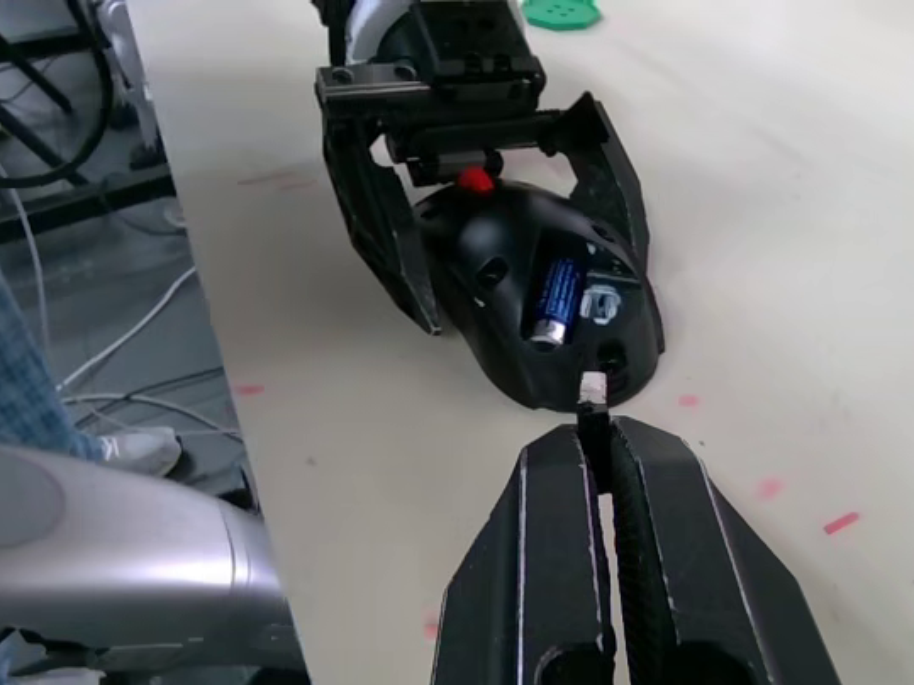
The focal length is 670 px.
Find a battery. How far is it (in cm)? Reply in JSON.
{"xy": [560, 295], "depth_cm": 19.3}
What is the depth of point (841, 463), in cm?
18.4
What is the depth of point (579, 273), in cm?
19.6
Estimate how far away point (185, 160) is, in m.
0.293
